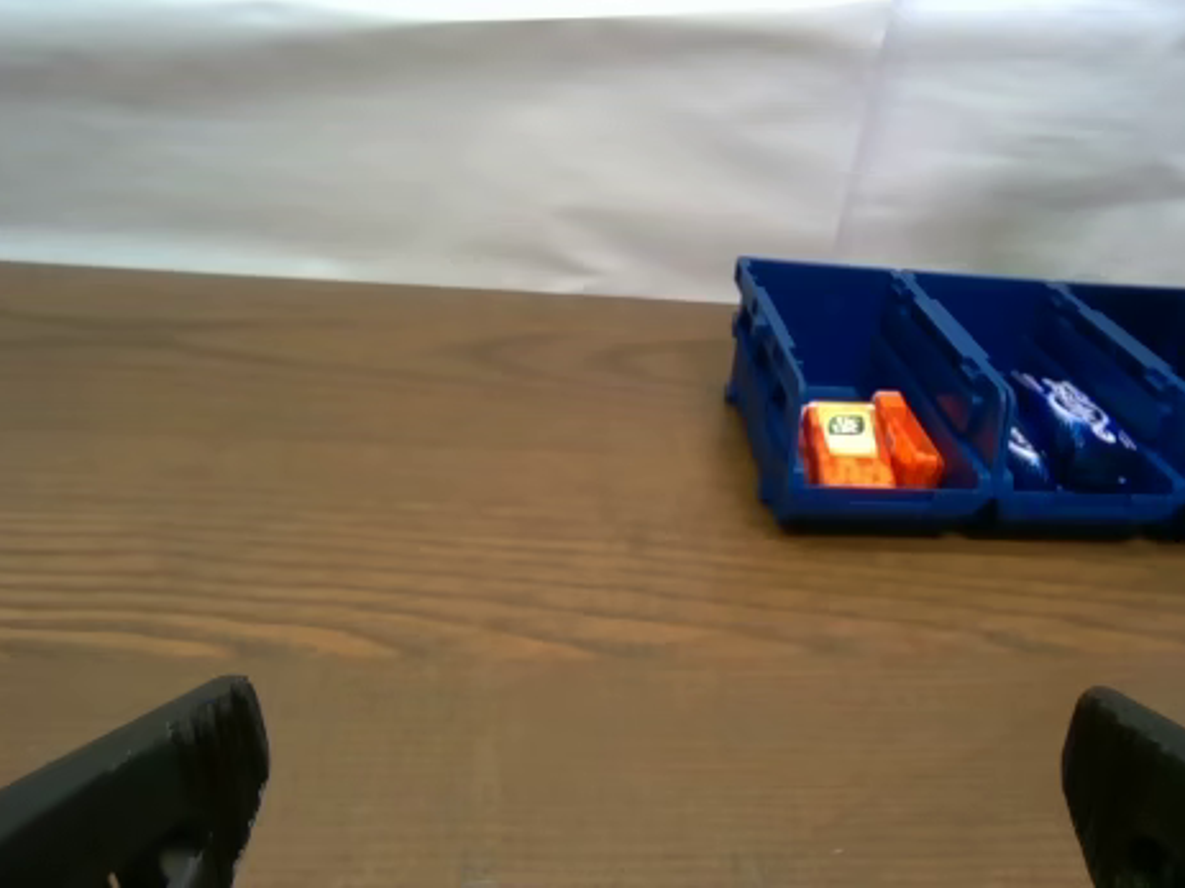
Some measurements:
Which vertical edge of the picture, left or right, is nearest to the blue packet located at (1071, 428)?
right
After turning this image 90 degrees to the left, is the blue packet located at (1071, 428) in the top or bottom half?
top
